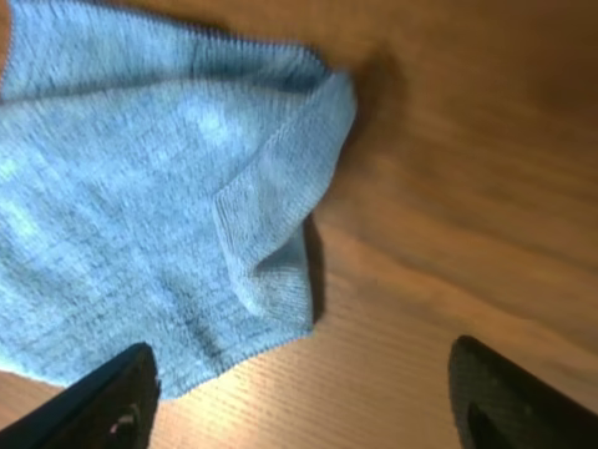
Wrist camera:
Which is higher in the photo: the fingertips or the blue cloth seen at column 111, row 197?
The blue cloth seen at column 111, row 197 is higher in the photo.
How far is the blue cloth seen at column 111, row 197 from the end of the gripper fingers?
Distance is 15.1 centimetres.
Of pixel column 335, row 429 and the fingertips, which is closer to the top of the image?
The fingertips are closer to the top edge than pixel column 335, row 429.
